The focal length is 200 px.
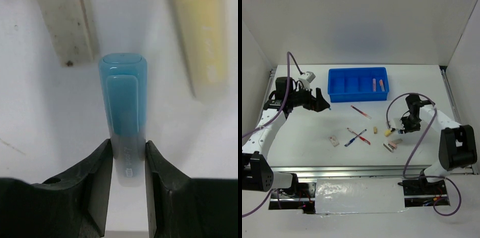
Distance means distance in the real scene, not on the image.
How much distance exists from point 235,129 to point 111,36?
0.135 m

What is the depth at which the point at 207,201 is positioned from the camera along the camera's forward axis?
0.098 ft

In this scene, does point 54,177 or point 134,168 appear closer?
point 54,177

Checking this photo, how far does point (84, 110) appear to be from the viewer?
0.159m

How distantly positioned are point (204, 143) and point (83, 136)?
0.371 feet

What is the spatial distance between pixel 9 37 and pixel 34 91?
0.038 metres

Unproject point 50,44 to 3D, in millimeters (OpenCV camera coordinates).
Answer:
(-40, -44, 122)

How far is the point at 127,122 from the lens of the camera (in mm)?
112

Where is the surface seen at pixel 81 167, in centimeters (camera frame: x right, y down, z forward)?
(-1.7, 2.2, 9.4)

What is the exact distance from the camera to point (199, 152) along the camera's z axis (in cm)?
19.6

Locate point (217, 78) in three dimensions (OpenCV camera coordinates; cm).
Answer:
(6.6, -2.8, 12.9)

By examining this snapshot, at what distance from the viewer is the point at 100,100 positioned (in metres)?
0.151

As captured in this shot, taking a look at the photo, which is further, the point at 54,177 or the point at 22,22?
the point at 22,22

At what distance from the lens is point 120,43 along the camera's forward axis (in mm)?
120

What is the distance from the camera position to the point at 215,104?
0.152m

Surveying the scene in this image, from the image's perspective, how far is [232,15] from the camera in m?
0.107

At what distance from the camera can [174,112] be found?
15.8 centimetres

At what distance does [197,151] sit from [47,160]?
0.149 m

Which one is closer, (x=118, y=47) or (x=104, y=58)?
(x=104, y=58)

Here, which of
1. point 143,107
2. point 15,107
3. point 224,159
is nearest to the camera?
point 143,107

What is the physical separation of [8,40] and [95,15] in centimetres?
5.4

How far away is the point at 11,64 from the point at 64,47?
4.4 cm

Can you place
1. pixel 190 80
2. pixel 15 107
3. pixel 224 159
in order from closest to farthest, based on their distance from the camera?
pixel 190 80, pixel 15 107, pixel 224 159
